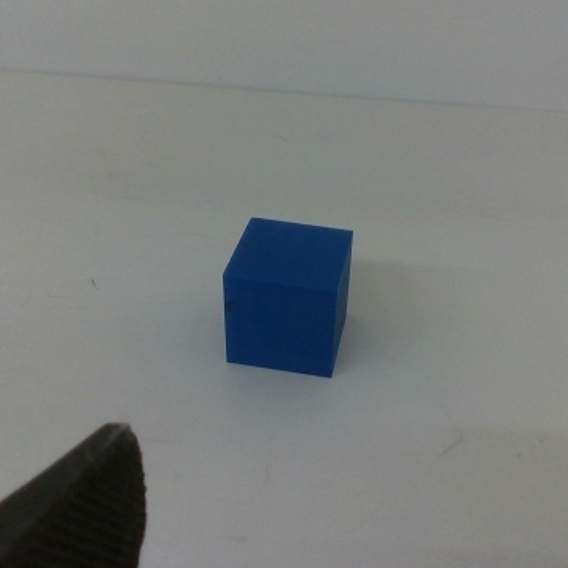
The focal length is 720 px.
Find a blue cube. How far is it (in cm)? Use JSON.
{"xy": [287, 271], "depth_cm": 30.5}
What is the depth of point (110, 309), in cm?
35.9
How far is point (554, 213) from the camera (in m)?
0.46
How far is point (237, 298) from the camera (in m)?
0.31
